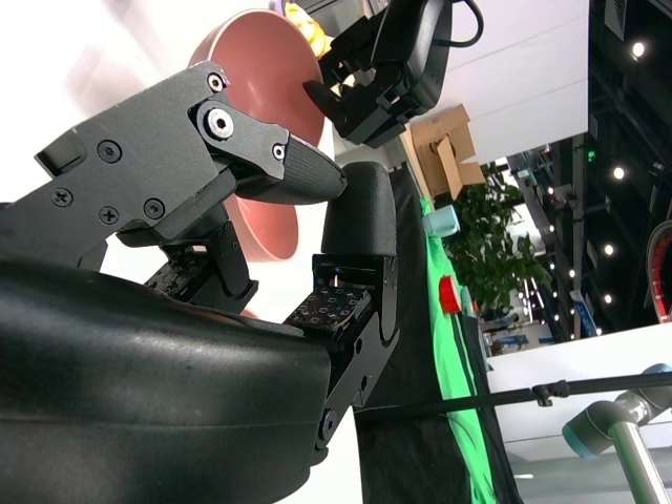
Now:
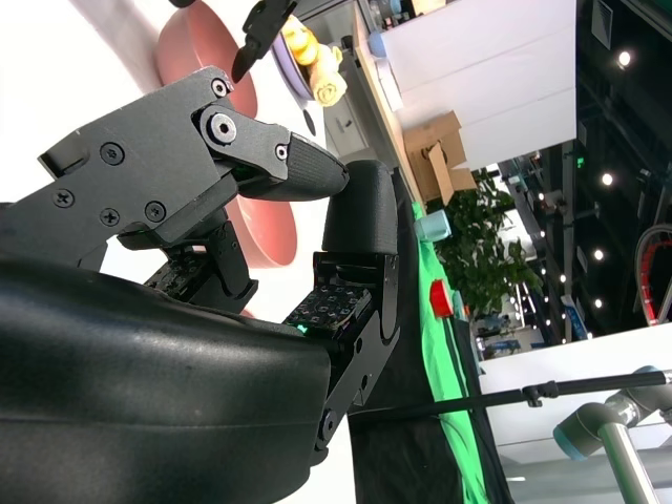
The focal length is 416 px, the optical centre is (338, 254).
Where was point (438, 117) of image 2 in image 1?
[447, 110]
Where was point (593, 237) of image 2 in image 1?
[604, 232]
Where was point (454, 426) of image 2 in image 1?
[461, 425]
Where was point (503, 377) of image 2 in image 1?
[512, 374]
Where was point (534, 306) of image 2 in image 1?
[543, 301]
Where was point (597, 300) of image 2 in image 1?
[607, 296]
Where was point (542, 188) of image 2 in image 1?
[551, 182]
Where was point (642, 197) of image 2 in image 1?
[654, 192]
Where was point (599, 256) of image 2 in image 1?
[609, 251]
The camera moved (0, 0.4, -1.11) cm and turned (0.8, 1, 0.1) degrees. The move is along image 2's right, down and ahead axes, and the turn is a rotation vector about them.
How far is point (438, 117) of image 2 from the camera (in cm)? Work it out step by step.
Same point in image 1: (447, 110)
Lens distortion: small
With the camera's turn undone = (447, 110) rotated by (-0.8, -1, -0.1) degrees = (439, 117)
Disparity in x = 439 - 438 = 1 px, too small to triangulate
Estimated depth ≈ 219.1 cm
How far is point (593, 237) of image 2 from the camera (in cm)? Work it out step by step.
Same point in image 1: (604, 232)
Lens distortion: small
With the camera's turn undone = (604, 232) rotated by (-0.8, -1, -0.1) degrees = (594, 238)
Disparity in x = 594 - 593 = 1 px, too small to triangulate
Estimated depth ≈ 419.7 cm
